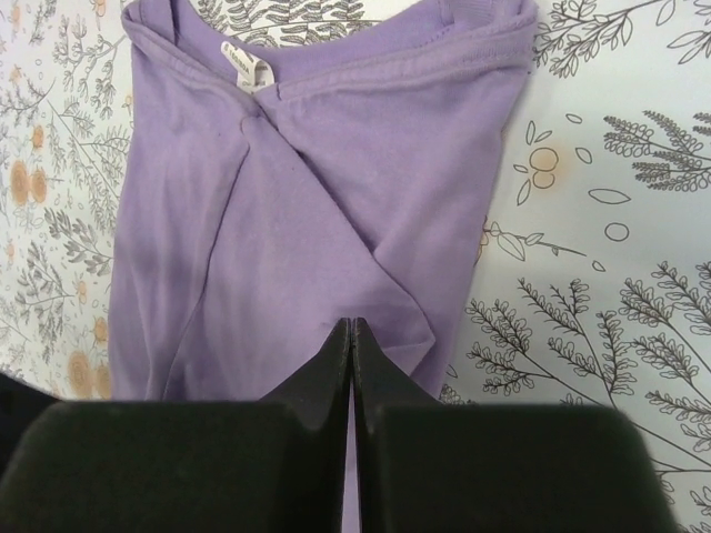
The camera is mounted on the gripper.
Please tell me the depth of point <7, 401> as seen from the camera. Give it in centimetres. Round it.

14 cm

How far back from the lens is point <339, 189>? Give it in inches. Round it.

7 in

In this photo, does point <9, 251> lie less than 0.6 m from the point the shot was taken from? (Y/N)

Y

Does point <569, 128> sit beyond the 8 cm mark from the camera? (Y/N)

Y

